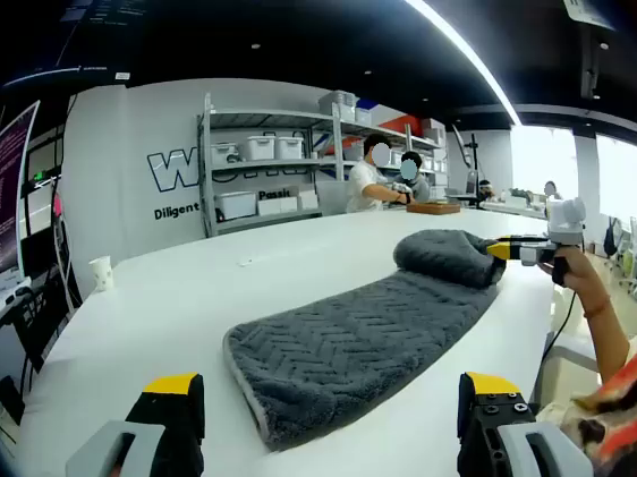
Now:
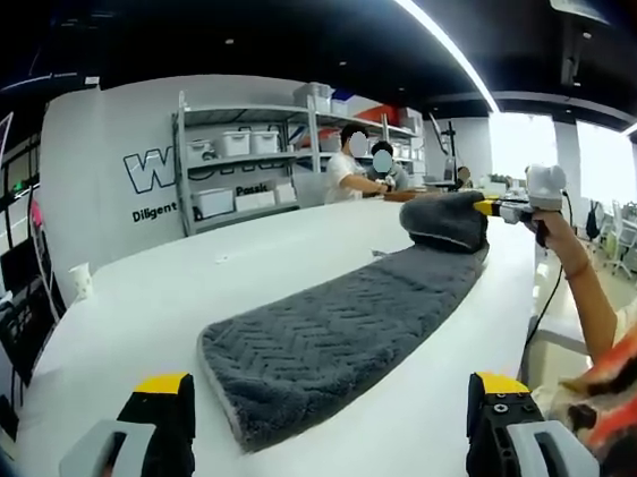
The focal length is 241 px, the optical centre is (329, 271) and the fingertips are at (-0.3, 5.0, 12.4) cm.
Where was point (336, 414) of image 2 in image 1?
[359, 419]
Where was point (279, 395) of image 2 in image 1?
[308, 398]
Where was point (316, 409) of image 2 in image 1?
[344, 412]
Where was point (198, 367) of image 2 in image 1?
[224, 367]
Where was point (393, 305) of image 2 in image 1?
[419, 315]
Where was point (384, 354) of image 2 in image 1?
[410, 362]
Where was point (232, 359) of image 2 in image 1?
[259, 360]
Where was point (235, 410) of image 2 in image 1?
[264, 410]
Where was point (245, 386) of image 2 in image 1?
[274, 387]
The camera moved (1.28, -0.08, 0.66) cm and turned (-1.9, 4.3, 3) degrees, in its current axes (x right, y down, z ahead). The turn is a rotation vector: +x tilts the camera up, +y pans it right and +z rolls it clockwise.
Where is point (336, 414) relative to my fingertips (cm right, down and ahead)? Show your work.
Same point in image 1: (359, 419)
Lens distortion: too large to triangulate
Estimated depth ≈ 15.1 cm
Right of the camera ≈ 0.5 cm
Down from the camera ≈ 10.2 cm
Offset = (right, down, depth) - fingertips = (0.5, 10.2, 15.1) - (-0.3, 5.0, 12.4) = (0.8, 5.2, 2.7) cm
If I closed now, would that point be between the fingertips? no
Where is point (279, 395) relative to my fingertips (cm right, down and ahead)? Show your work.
Same point in image 1: (308, 398)
Lens distortion: too large to triangulate
Estimated depth ≈ 14.7 cm
Right of the camera ≈ -3.4 cm
Down from the camera ≈ 8.5 cm
Offset = (right, down, depth) - fingertips = (-3.4, 8.5, 14.7) - (-0.3, 5.0, 12.4) = (-3.1, 3.5, 2.3) cm
If I closed now, would that point be between the fingertips? no
